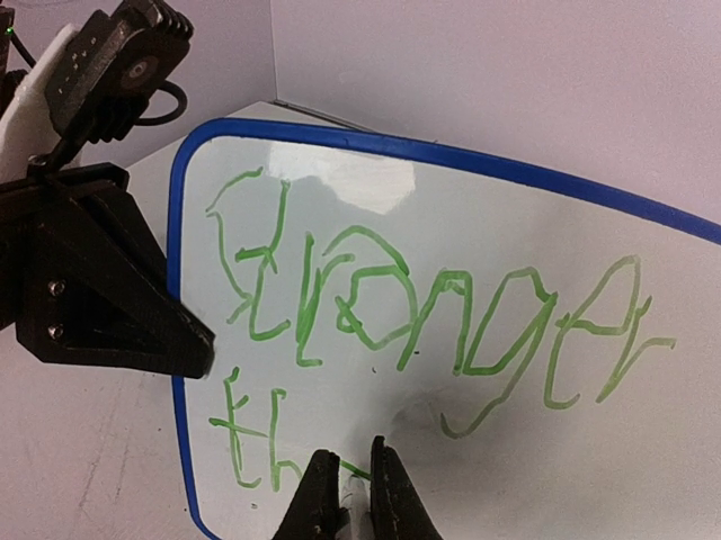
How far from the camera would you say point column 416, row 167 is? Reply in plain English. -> 10.1 cm from the camera.
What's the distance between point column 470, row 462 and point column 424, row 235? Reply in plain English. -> Looks like 8.2 cm.
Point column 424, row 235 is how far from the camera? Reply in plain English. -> About 10.5 cm from the camera.
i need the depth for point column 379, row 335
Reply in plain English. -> 11.6 cm from the camera.
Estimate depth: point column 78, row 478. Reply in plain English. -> Somewhere near 20.1 cm.
